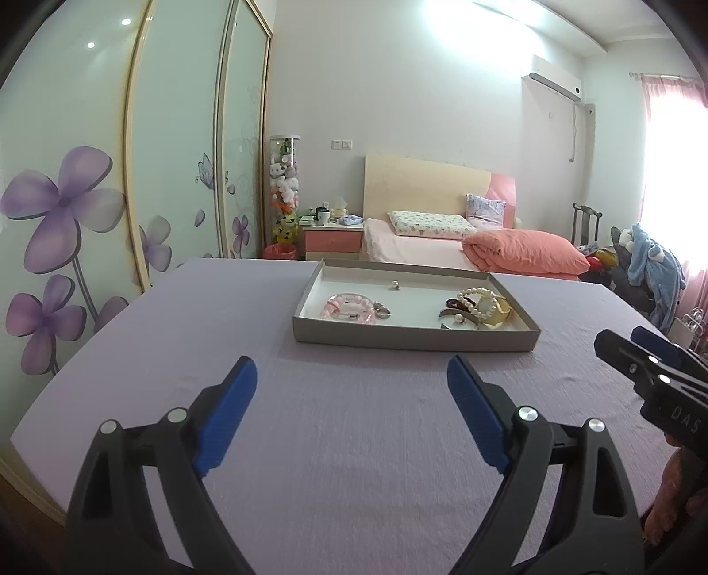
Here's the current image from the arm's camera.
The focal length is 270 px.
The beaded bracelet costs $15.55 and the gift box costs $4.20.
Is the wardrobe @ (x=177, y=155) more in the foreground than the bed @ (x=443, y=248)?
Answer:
yes
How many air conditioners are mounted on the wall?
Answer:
Just one
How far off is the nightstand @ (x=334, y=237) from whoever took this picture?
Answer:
2.07 m
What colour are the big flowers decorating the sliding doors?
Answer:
Purple
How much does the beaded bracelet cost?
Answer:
The beaded bracelet costs $15.55.
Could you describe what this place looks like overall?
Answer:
It is a bright bedroom with a bed against the far wall, large sliding doors on the left and a sunlit, curtained window on the right. In the foreground, a shallow tray holding jewellery sits on a broad, cloth-covered surface. Black gripper arms with blue pads reach in from the bottom and right edges.
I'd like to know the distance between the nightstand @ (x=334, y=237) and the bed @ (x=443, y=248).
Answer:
0.82 m
